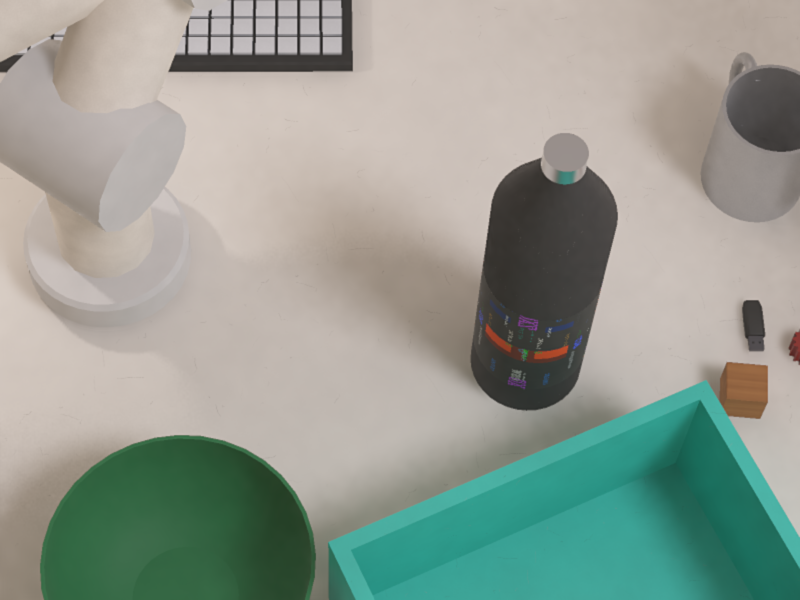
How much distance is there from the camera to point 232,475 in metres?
1.46

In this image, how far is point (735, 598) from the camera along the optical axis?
4.844 ft

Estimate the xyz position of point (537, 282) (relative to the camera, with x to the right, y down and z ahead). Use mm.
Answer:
(95, -12, 1362)

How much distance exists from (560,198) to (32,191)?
51.8 centimetres

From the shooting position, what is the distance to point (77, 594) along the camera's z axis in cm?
143.4

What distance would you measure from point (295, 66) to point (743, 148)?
0.39 metres

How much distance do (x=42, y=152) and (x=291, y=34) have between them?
0.35m

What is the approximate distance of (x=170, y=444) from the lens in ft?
4.74

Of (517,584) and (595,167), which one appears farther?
(595,167)

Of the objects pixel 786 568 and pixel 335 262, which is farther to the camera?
pixel 335 262

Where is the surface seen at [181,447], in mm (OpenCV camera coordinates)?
(-160, 108, 1450)

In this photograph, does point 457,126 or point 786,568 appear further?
point 457,126

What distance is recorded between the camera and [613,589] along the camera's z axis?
1.48m

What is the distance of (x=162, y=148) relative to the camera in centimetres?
142.9

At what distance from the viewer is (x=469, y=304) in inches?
62.55

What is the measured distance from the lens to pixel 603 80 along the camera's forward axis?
169.3 cm

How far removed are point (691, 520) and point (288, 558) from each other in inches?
12.19
